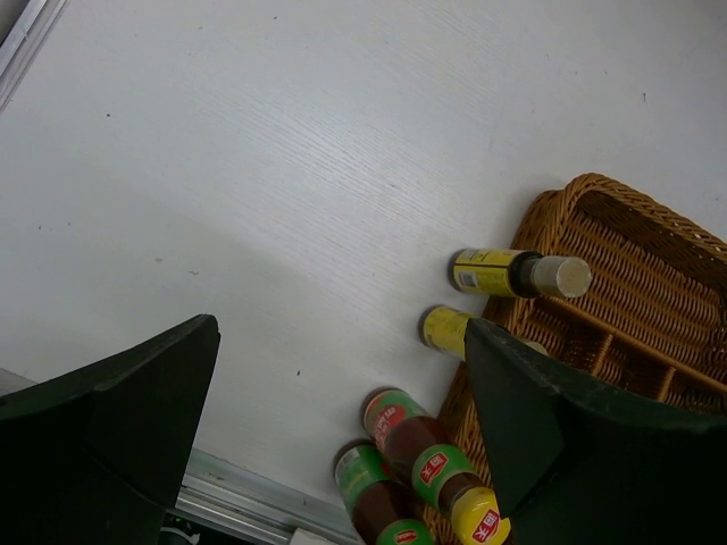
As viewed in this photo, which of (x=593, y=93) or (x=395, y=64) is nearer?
(x=395, y=64)

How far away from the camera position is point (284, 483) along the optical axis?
0.410 meters

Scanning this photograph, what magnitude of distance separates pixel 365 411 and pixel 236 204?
0.224 metres

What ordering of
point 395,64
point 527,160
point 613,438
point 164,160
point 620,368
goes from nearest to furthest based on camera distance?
point 613,438
point 164,160
point 395,64
point 527,160
point 620,368

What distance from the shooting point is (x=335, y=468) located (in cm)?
42.0

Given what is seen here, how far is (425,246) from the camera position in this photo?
0.430 metres

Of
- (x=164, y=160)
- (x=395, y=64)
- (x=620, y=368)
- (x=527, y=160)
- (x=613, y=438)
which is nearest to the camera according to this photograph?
(x=613, y=438)

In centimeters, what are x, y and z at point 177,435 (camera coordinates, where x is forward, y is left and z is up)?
(11.9, 4.7, -4.2)

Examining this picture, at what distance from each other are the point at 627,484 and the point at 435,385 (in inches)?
15.37

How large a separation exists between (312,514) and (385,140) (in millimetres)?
363

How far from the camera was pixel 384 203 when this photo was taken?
419mm

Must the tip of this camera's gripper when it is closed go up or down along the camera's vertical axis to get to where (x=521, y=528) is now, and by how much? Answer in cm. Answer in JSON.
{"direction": "down", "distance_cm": 3.9}

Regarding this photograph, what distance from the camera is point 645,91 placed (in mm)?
480

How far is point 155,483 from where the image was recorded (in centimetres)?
10.5

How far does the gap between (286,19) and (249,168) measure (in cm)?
13.7

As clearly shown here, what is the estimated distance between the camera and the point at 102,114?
0.362 meters

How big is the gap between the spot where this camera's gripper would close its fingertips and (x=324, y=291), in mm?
261

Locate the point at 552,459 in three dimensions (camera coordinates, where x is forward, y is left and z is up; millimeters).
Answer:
(82, -37, -34)

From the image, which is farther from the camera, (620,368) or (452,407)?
(620,368)

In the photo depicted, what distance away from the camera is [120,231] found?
369mm

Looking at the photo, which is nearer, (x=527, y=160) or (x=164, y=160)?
(x=164, y=160)

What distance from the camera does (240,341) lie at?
1.295 feet

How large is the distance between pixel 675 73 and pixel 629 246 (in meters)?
0.202

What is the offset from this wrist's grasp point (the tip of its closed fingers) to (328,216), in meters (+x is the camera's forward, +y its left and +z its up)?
(0.258, 0.018, 0.072)

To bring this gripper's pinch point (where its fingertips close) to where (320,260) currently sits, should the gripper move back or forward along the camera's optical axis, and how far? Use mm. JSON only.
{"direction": "forward", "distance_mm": 258}

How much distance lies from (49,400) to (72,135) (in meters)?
0.358

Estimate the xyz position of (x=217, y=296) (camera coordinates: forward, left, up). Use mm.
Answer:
(388, 120, -18)
